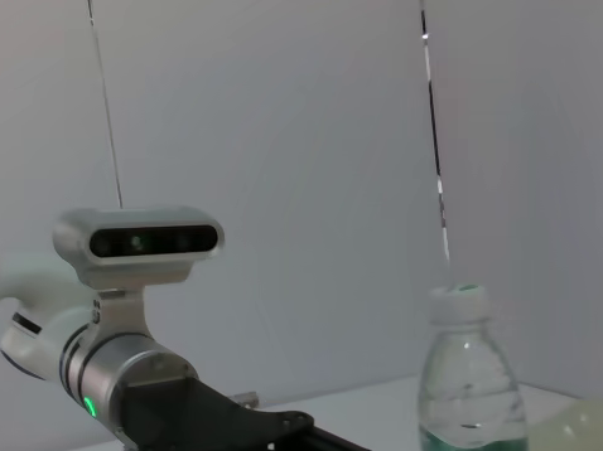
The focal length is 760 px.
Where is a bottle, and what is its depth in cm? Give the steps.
Pixel: (473, 430)
Endpoints: (422, 440), (526, 431)
Size in pixels = sqrt((526 - 422)^2 + (440 - 431)^2) = 104 px
Actual size: about 5.6 cm
Distance = focal length * actual size / size in pixels = 760 * 5.6 / 104 = 40.9 cm
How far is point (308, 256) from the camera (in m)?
0.92
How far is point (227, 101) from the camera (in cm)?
87.7
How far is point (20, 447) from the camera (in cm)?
85.2
